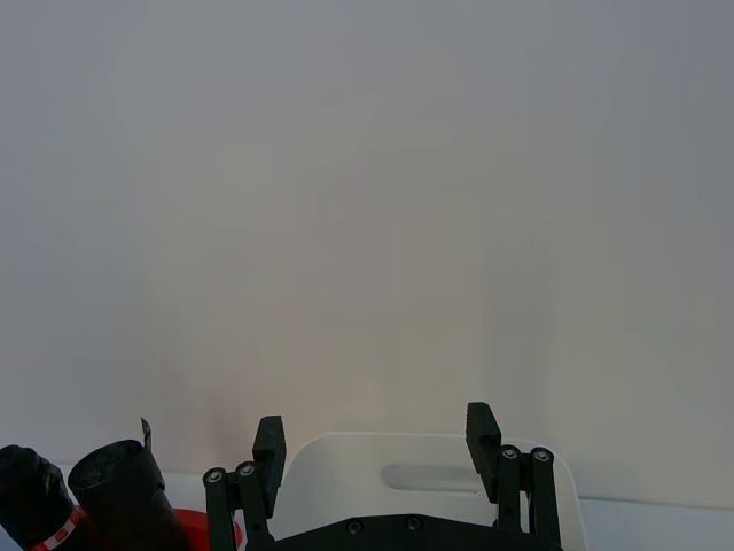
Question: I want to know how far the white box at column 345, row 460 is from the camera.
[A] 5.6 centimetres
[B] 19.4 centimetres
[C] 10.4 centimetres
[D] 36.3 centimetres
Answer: [D] 36.3 centimetres

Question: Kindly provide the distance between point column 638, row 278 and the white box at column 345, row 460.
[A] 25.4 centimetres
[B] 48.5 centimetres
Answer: [A] 25.4 centimetres

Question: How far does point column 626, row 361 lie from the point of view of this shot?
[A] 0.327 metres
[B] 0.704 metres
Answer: [A] 0.327 metres

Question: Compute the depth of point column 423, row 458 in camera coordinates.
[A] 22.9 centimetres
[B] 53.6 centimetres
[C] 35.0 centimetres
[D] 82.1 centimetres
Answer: [C] 35.0 centimetres

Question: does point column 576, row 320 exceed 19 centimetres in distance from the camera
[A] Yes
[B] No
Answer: [A] Yes

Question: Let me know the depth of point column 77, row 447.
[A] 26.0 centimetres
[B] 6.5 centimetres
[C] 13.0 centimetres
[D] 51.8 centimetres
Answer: [D] 51.8 centimetres

